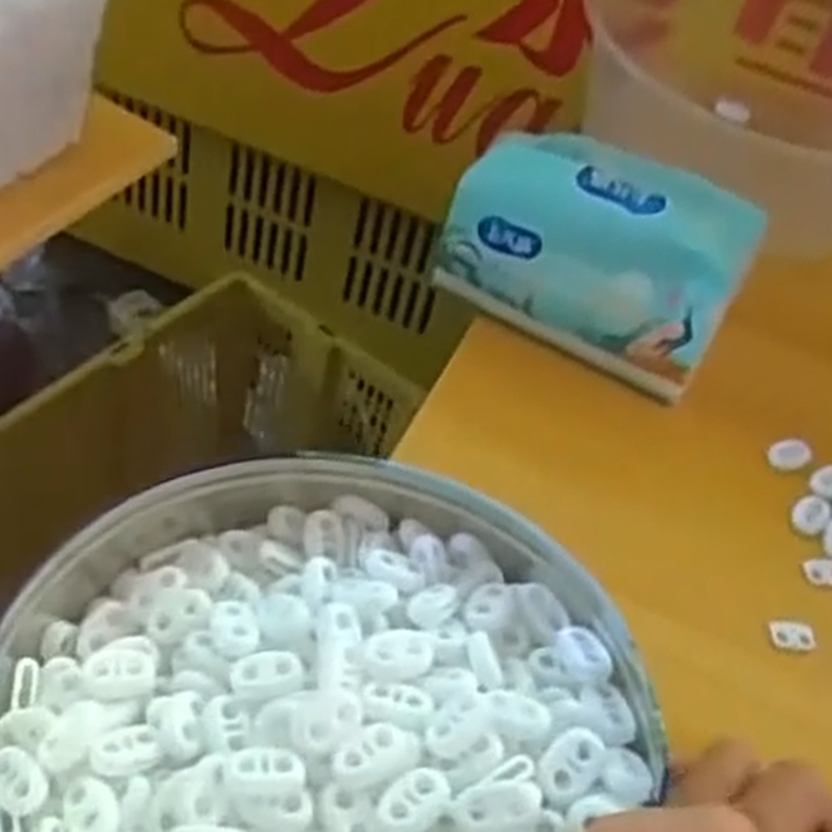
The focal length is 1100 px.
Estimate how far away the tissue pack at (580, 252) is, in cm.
56.5
